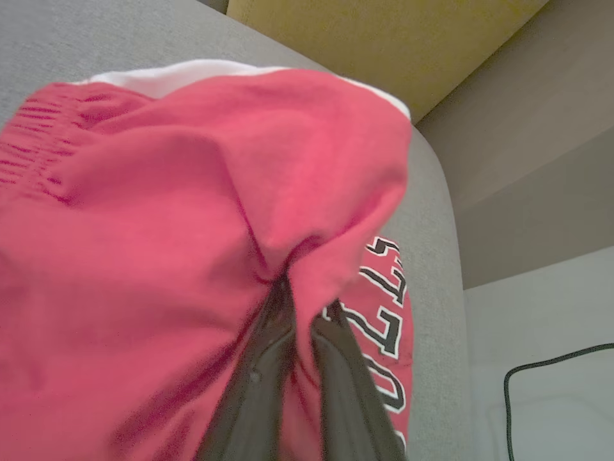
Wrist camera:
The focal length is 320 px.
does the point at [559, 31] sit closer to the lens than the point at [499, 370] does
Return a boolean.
True

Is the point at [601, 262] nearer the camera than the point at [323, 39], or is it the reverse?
point at [323, 39]

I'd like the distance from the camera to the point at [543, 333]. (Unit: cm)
50.3

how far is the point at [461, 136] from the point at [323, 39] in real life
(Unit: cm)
20.1

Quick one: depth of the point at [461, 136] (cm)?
40.3

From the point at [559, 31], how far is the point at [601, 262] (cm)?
32.9

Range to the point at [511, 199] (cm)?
35.7

